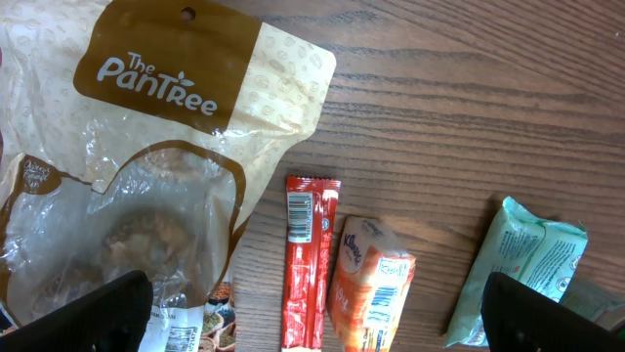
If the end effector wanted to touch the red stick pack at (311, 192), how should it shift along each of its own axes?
left by 1 mm / down by 22 mm / forward by 101 mm
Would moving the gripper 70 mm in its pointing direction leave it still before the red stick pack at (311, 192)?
yes
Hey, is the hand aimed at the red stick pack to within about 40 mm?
yes
